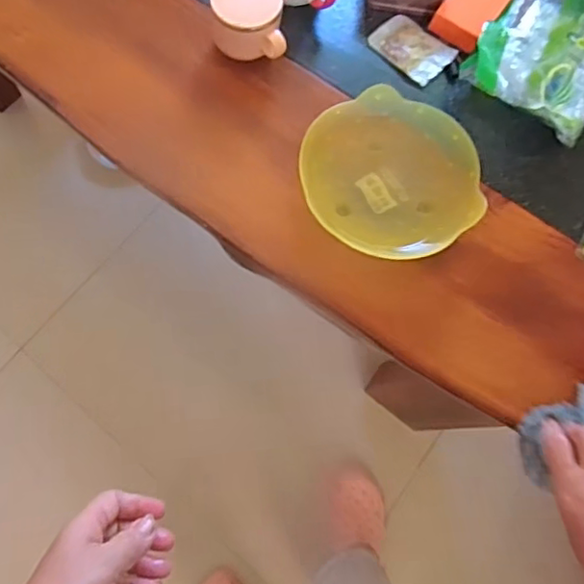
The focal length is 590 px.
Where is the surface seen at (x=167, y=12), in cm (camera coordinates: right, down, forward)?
(-16.0, -36.0, 70.1)

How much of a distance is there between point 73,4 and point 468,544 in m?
1.334

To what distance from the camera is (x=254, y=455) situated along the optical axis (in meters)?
1.267

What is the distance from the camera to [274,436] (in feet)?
4.194

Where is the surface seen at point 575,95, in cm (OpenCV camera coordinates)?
(31.7, -22.5, 68.0)

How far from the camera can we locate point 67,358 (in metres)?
1.262

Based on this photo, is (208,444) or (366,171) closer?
(366,171)

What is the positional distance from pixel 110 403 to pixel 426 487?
74.2 cm

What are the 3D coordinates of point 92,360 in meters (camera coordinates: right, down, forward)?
(-0.428, 0.140, 1.254)

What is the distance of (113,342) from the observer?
50.14 inches

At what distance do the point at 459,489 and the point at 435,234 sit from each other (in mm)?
957

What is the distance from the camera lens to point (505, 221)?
68.6 centimetres

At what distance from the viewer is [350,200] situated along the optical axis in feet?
2.124

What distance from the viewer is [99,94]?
663 millimetres

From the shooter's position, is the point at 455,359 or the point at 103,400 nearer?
the point at 455,359

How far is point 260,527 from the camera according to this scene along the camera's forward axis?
1244 mm

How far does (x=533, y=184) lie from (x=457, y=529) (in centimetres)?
96.5

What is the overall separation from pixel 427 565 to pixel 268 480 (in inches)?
17.94

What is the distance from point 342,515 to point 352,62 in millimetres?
896

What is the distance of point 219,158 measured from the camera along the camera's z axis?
66.5 cm
